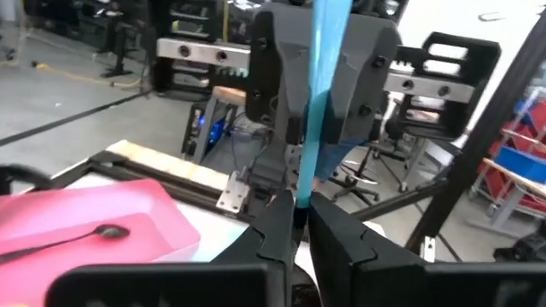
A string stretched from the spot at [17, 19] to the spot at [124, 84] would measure 177 cm.
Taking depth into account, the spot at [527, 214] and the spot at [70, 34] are 684 cm apart.
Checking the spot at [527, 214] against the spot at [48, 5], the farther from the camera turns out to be the spot at [48, 5].
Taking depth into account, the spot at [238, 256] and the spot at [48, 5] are 586 cm apart.
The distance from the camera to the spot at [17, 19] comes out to 389 cm.
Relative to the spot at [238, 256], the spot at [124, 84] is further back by 372 cm.
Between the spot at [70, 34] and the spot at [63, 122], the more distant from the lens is the spot at [70, 34].
